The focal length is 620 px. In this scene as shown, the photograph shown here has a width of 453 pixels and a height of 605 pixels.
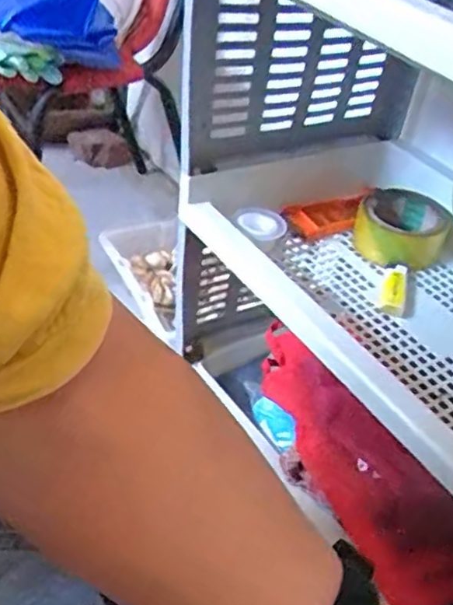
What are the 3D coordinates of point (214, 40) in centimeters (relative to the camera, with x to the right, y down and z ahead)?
(-0.9, -22.7, 56.4)

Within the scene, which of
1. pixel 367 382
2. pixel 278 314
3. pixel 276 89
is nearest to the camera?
pixel 367 382

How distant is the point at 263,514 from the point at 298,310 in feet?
0.997

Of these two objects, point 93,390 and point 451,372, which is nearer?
point 93,390

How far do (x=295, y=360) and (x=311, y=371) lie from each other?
0.093ft

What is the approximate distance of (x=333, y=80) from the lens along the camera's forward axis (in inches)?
26.46

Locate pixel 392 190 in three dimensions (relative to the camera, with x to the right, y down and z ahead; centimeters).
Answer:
(18.9, -12.6, 70.5)

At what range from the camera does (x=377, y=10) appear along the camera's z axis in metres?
0.335

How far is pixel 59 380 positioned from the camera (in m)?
0.210

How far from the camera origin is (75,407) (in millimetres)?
216

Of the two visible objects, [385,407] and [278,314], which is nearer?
[385,407]

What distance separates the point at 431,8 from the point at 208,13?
0.884ft

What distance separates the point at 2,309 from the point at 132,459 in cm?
7.1

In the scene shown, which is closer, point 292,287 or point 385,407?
point 385,407

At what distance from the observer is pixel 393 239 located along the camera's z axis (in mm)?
649

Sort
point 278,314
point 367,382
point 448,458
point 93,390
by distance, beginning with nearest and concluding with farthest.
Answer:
point 93,390, point 448,458, point 367,382, point 278,314

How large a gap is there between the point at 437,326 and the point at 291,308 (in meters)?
0.161

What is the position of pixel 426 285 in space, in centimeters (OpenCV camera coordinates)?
(20.8, -1.7, 63.3)

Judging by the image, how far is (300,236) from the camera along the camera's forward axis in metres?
0.658

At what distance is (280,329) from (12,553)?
0.473 m

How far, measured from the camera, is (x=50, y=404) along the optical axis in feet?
0.711

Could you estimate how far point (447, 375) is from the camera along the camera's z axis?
1.723ft

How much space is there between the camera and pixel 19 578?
0.910 ft
